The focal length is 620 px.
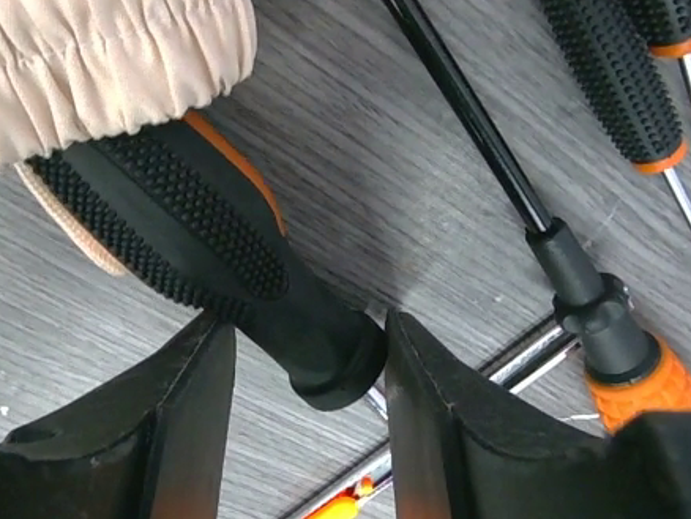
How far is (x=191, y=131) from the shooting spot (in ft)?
0.347

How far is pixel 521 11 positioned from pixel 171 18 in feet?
0.228

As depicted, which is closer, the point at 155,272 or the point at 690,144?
the point at 155,272

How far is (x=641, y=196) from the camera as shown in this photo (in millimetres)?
145

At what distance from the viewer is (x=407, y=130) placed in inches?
5.21

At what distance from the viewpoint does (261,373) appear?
16.2 centimetres

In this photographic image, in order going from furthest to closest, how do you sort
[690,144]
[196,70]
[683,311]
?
1. [683,311]
2. [690,144]
3. [196,70]

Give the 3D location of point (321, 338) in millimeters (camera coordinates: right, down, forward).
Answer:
(-5, 17, 131)

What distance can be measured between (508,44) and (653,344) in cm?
7.8

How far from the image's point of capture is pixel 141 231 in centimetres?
10.8

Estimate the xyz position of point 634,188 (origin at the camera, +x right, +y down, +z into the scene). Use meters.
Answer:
(0.066, -0.016, 0.143)

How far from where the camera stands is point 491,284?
15.4 centimetres

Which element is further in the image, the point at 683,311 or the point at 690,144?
the point at 683,311

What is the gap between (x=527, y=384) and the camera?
0.169m

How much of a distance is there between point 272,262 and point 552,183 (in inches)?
2.64

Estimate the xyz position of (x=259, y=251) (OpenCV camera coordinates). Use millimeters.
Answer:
(-16, -1, 117)

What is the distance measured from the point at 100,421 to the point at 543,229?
9.8 cm

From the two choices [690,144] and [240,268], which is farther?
[690,144]

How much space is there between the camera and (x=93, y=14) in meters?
0.085

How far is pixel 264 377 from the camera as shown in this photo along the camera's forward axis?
16.3cm

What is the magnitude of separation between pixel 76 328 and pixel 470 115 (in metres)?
0.106

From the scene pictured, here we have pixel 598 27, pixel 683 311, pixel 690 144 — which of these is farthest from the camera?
pixel 683 311
